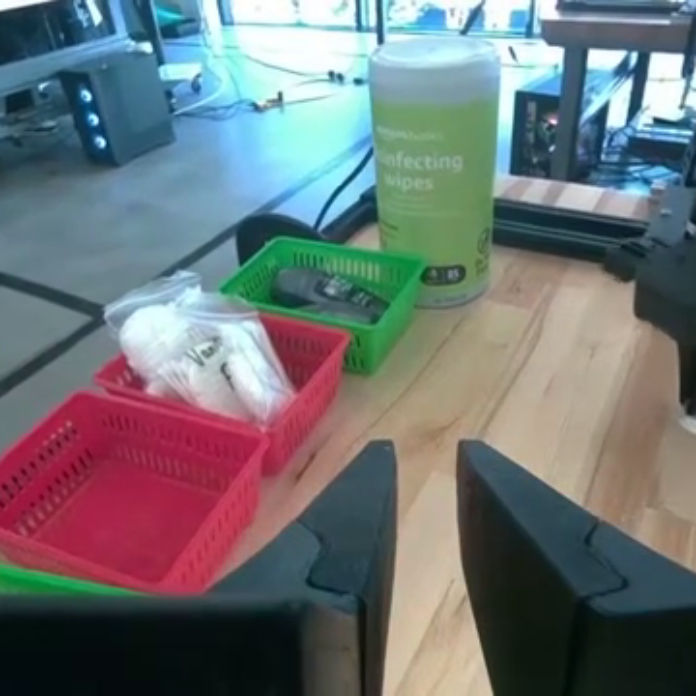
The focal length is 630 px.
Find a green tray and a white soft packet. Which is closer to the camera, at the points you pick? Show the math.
Green tray: pixel (383, 271), depth ≈ 55.8 cm
White soft packet: pixel (190, 331), depth ≈ 44.2 cm
Compare the depths: 44.2 < 55.8
Closer to the camera: white soft packet
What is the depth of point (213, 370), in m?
0.43
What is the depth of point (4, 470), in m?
0.37
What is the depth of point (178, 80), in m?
4.30
